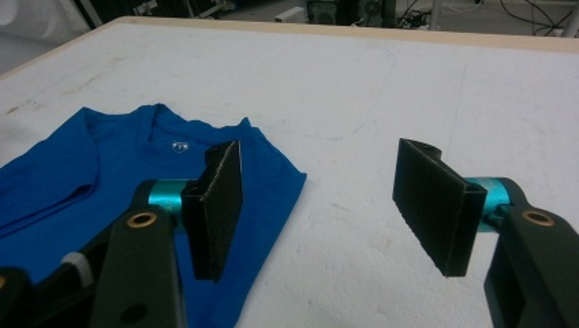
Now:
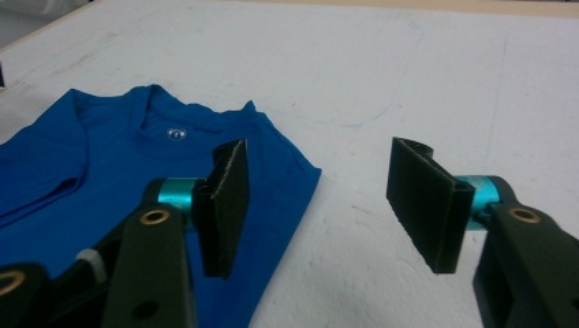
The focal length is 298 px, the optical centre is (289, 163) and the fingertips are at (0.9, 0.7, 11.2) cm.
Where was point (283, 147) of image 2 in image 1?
[274, 156]
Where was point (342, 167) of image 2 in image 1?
[324, 173]
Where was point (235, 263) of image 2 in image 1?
[226, 264]
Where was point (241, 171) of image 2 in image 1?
[232, 173]
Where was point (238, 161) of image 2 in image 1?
[230, 162]
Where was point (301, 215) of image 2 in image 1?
[289, 212]
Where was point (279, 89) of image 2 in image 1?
[271, 108]
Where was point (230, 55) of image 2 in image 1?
[227, 78]
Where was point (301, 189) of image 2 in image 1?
[289, 190]
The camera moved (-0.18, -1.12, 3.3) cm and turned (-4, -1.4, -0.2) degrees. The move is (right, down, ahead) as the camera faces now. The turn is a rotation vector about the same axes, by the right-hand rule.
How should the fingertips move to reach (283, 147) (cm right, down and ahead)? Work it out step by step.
Same point in image 1: (274, 156)
Lens distortion: small
Corrected for the turn = (274, 156) rotated by (4, 1.4, 0.2) degrees = (281, 135)
Shift in y = 135 - 147 = -12 px
Pixels from centre = 135 - 163 = -28 px
Depth = (focal length × move down - pixels from centre × move ahead) / shift = (298 × (-1.12) - (-28) × 3.3) / (-12) = (-333.76 - (-92.4)) / (-12) = -241.36 / (-12) = 20.1 cm
Right of the camera = (x - centre x) × depth / focal length = (283 - 289) × 20.1 / 298 = -0.4 cm
Down from the camera = (y - centre y) × depth / focal length = (147 - 163) × 20.1 / 298 = -1.1 cm
From the fingertips = (right, down, depth) - fingertips = (-0.4, -1.1, 20.1) - (0.9, 0.7, 11.2) = (-1.3, -1.8, 8.9) cm
Would the fingertips close on that exact spot? no
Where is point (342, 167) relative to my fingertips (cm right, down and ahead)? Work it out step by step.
Same point in image 1: (324, 173)
Lens distortion: small
Corrected for the turn = (324, 173) rotated by (4, 1.4, 0.2) degrees = (331, 152)
Shift in y = 152 - 167 = -15 px
Pixels from centre = 152 - 163 = -11 px
Depth = (focal length × move down - pixels from centre × move ahead) / shift = (298 × (-1.12) - (-11) × 3.3) / (-15) = (-333.76 - (-36.3)) / (-15) = -297.46 / (-15) = 19.8 cm
Right of the camera = (x - centre x) × depth / focal length = (342 - 289) × 19.8 / 298 = 3.5 cm
Down from the camera = (y - centre y) × depth / focal length = (167 - 163) × 19.8 / 298 = 0.3 cm
From the fingertips = (right, down, depth) - fingertips = (3.5, 0.3, 19.8) - (0.9, 0.7, 11.2) = (2.6, -0.4, 8.6) cm
Would the fingertips close on that exact spot? no
